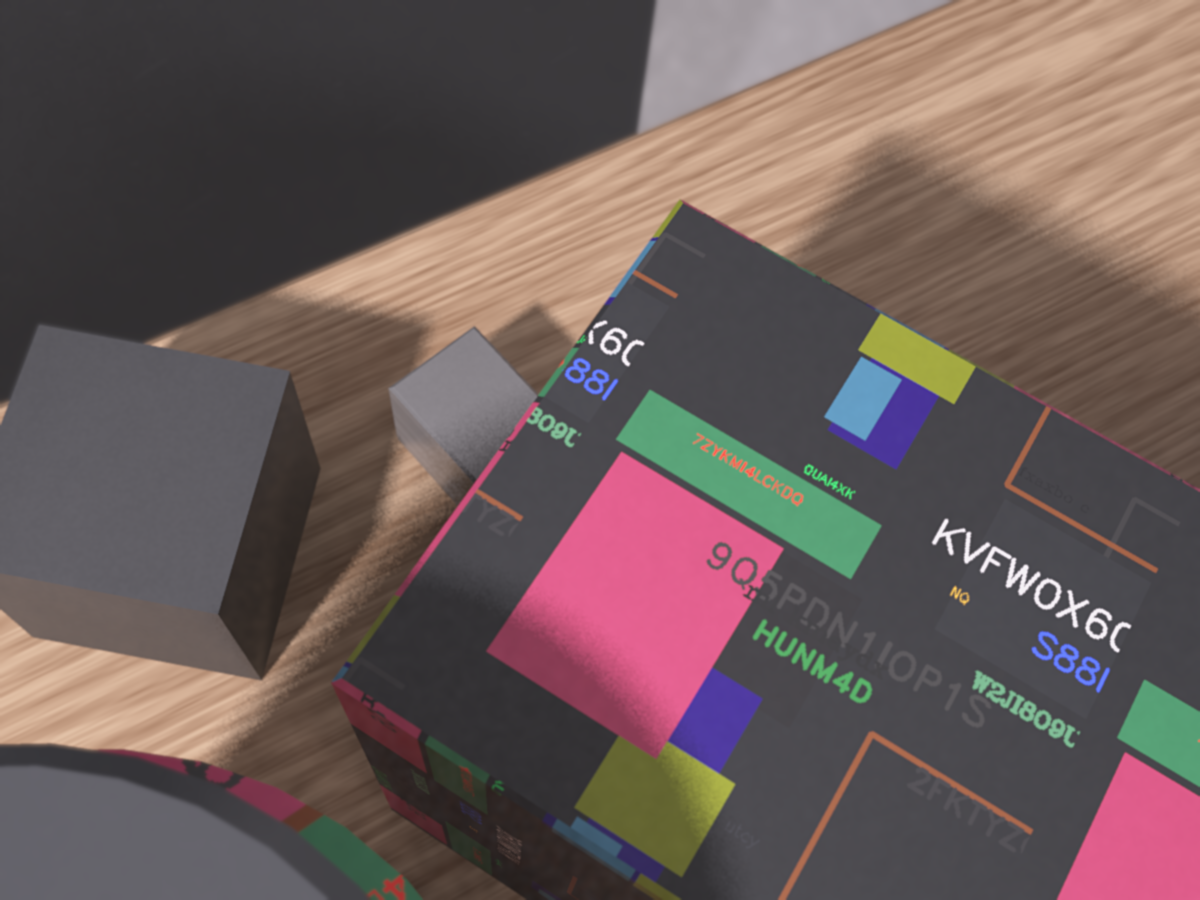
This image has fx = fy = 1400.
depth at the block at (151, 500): 19.1 centimeters
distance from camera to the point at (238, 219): 65.8 centimeters
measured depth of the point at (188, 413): 19.6 centimeters
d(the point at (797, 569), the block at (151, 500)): 9.4 centimeters
